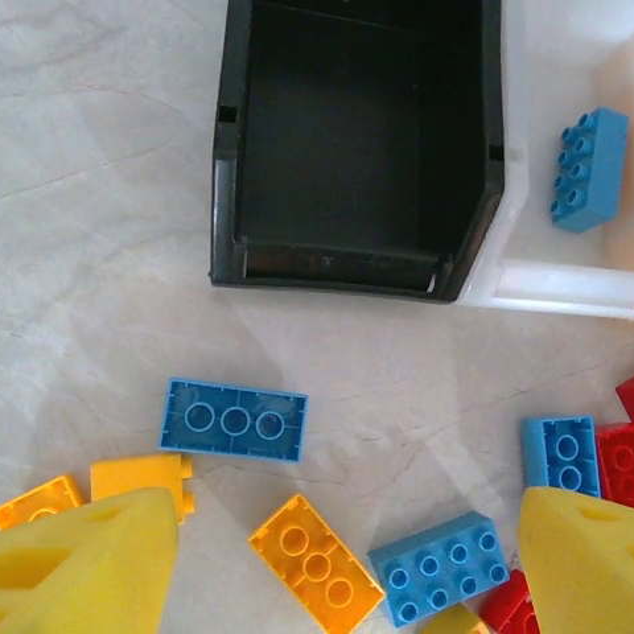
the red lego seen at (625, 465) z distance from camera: 28 centimeters
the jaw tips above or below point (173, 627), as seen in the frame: above
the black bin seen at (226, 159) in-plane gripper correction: left: 5 centimeters / up: 4 centimeters
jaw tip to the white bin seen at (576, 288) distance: 22 centimeters
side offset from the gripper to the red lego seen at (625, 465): right: 15 centimeters
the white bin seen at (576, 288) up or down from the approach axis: down
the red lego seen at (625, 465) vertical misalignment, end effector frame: down: 12 centimeters
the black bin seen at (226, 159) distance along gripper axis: 14 centimeters
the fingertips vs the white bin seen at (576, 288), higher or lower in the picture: lower
